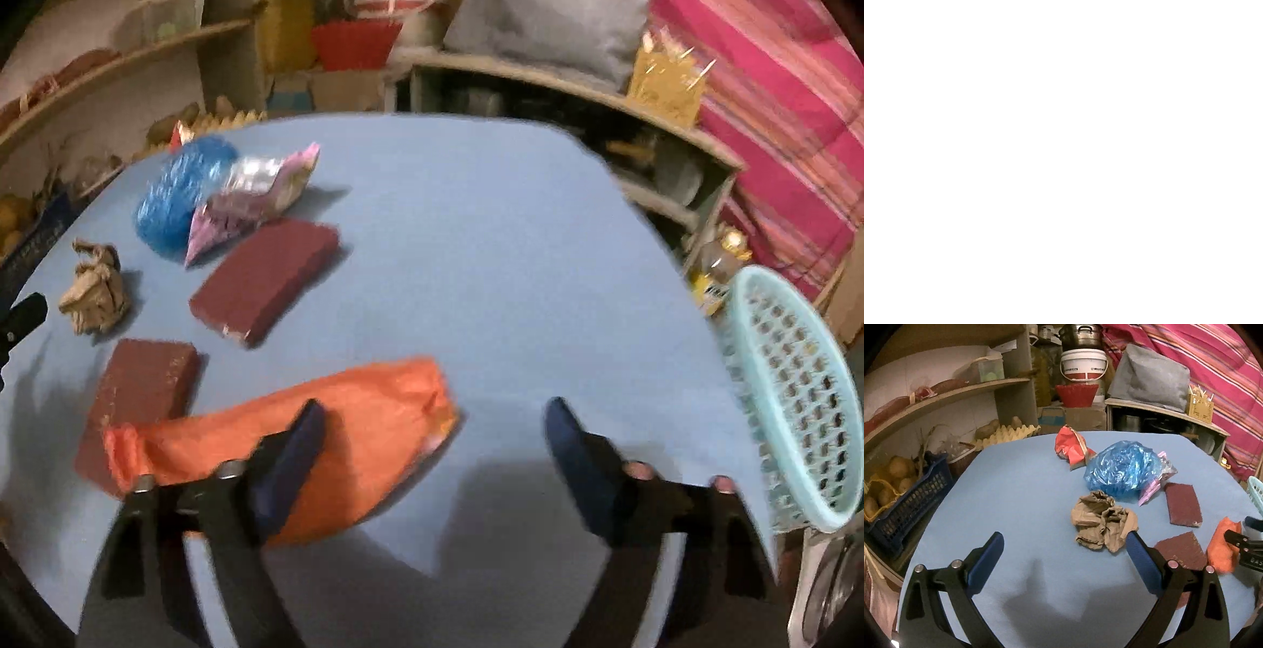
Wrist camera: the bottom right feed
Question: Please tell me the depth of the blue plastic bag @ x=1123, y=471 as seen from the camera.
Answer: ~200 mm

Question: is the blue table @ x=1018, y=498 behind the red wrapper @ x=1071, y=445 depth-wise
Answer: No

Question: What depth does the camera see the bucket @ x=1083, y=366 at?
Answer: ~703 mm

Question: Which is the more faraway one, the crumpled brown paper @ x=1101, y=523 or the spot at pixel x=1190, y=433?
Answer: The spot at pixel x=1190, y=433

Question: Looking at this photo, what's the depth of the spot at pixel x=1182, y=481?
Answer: ~238 mm

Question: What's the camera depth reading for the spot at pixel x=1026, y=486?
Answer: ~264 mm

